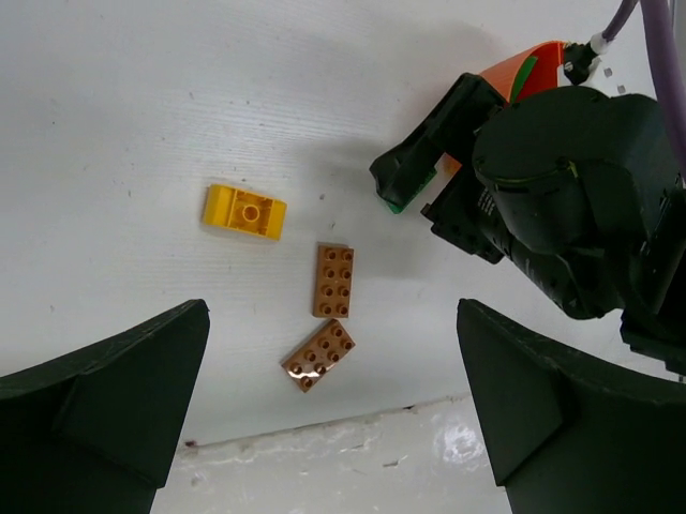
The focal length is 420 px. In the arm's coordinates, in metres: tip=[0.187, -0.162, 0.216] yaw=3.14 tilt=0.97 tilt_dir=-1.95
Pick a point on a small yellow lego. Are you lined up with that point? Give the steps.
Small yellow lego: at (232, 208)
Where the gripper would land, going straight down: (215, 279)
Gap right in the picture ≈ 0.009 m
Gap up in the picture ≈ 0.055 m
Picture right, in the arm's axes = (cos(yaw), sin(yaw)) = (cos(3.14), sin(3.14)) = (-1.000, 0.002)
Picture up, in the arm's axes = (-sin(yaw), cos(yaw)) = (-0.002, -1.000)
Move = gap right * picture right + gap up * picture up = 0.009 * (-1.000, 0.002) + 0.055 * (-0.002, -1.000) = (-0.009, -0.055) m
Target = tip + move = (0.187, -0.162) + (-0.009, -0.055) = (0.178, -0.217) m
Distance to move = sqrt((-0.009)^2 + (-0.055)^2) = 0.056 m
Lined up (within 0.02 m)? 0.056 >= 0.02, so no
